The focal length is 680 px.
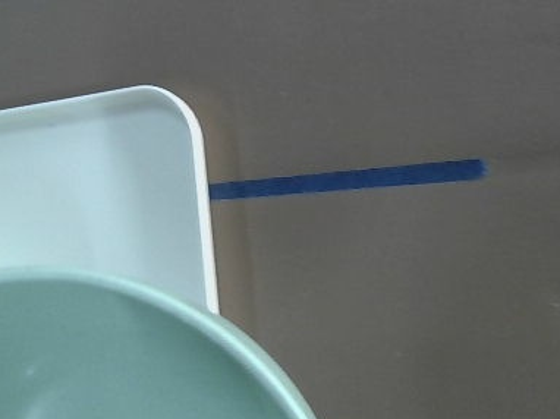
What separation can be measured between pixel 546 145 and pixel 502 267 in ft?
0.196

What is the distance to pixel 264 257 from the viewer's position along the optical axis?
36.5 cm

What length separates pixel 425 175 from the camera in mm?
330

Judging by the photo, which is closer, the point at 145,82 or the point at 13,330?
the point at 13,330

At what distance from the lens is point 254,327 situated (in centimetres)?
36.9

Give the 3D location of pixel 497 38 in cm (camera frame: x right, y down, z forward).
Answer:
(10.2, -8.0, 31.4)

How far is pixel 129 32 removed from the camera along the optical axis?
395 mm

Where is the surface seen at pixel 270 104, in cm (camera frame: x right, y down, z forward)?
(-0.5, -5.6, 36.1)

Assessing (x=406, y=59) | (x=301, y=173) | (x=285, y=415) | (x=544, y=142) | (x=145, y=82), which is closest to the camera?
(x=285, y=415)

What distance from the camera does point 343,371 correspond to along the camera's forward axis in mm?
350

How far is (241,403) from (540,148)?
0.193 m

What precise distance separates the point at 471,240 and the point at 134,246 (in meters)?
0.190

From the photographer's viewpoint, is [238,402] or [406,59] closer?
[238,402]

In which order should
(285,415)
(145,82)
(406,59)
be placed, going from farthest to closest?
(145,82)
(406,59)
(285,415)

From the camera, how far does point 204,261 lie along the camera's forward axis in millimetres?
376

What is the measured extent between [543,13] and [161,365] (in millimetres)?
232

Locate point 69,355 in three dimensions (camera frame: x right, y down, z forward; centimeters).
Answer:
(-6.1, 4.2, 19.9)

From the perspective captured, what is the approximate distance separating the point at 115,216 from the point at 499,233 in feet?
0.710

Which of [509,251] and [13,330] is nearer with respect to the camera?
[13,330]

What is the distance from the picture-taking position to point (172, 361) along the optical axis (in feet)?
0.641

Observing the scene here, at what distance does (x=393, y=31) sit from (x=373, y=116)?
0.141ft

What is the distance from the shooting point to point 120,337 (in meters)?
0.196

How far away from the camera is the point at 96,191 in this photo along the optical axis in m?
0.405
